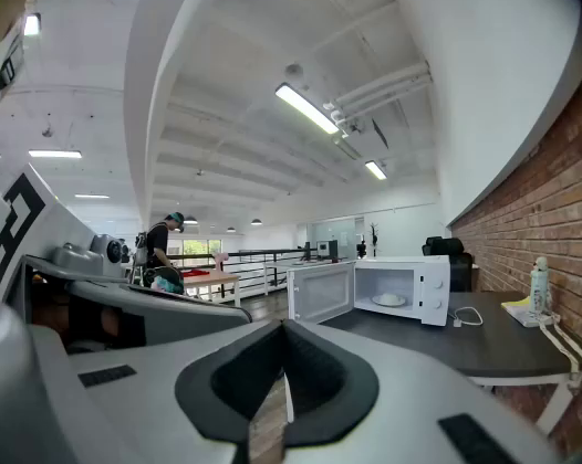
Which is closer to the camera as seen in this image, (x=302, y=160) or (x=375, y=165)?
(x=375, y=165)

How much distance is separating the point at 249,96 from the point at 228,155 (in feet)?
5.402

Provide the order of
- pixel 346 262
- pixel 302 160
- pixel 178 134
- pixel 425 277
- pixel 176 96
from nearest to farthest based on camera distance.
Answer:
pixel 425 277 < pixel 346 262 < pixel 176 96 < pixel 178 134 < pixel 302 160

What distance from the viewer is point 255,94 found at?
6.812 ft

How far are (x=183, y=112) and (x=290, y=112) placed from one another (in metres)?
1.787

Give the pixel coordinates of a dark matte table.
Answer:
(501, 345)

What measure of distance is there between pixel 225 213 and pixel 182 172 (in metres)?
2.075

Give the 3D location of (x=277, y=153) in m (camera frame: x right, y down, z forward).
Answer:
(-0.329, -1.962, 3.909)

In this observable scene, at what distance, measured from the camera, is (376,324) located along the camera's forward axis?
1.957 ft

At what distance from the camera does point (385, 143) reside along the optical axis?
2.667 m

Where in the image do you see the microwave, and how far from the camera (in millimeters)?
(403, 287), 830 millimeters

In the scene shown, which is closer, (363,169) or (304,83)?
(304,83)

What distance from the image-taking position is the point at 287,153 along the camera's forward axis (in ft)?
11.967

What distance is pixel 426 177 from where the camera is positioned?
3.810 metres

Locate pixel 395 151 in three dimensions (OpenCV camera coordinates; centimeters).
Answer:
(235.4, -180.2, 323.6)

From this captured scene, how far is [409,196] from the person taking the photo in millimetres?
4163

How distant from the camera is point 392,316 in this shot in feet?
2.128

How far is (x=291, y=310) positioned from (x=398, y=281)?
26.38 inches

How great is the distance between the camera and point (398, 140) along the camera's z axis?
2.864 metres
